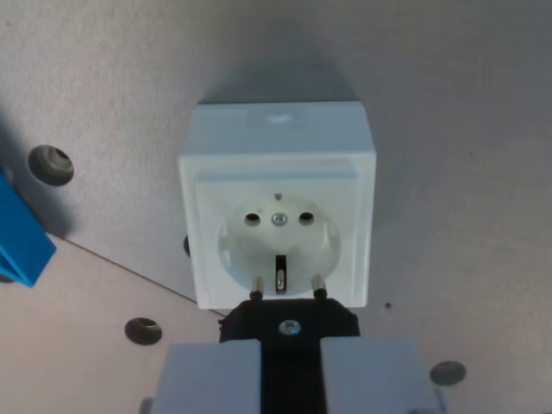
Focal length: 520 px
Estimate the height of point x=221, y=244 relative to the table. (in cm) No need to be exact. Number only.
4
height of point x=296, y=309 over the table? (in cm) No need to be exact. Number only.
9
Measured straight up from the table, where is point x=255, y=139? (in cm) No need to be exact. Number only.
3
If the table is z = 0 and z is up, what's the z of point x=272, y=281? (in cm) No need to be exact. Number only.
4
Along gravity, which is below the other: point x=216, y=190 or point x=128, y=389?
point x=128, y=389
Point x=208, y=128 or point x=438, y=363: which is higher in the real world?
point x=208, y=128
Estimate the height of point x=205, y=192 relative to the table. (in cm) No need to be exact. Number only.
4
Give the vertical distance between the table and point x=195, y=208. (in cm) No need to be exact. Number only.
4
